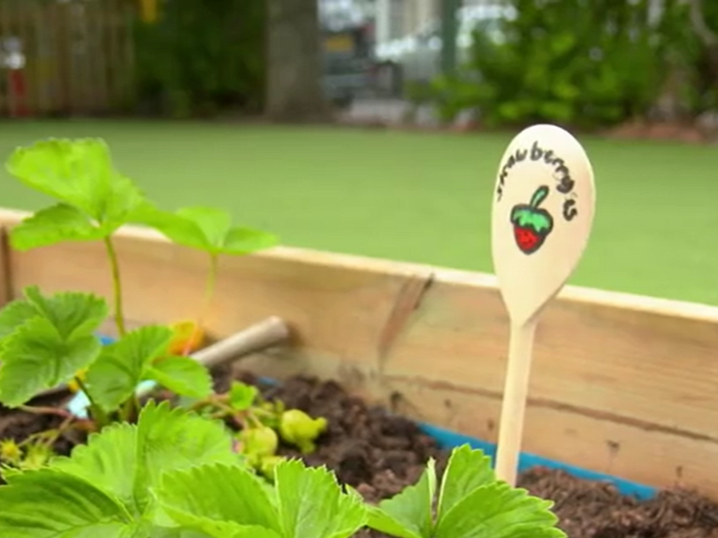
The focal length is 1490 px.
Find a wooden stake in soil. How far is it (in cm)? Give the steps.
Position in the image: (534, 252)
Opposite edges: (503, 479), (554, 127)
Apparent size = √((554 - 503)² + (479 - 127)²) = 356 px
Physical size ≈ 19.5 cm
Distance from the camera = focal length · physical size / apparent size = 1490 · 19.5 / 356 = 81.6 cm
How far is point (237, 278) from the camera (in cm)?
118.3
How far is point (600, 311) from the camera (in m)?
0.973
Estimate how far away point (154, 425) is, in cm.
79.3
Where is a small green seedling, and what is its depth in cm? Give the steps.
Position in the image: (74, 317)
Opposite edges: (67, 427), (101, 140)
Apparent size = √((101 - 67)² + (427 - 140)²) = 289 px
Physical size ≈ 18.0 cm
Distance from the camera = focal length · physical size / apparent size = 1490 · 18.0 / 289 = 92.8 cm
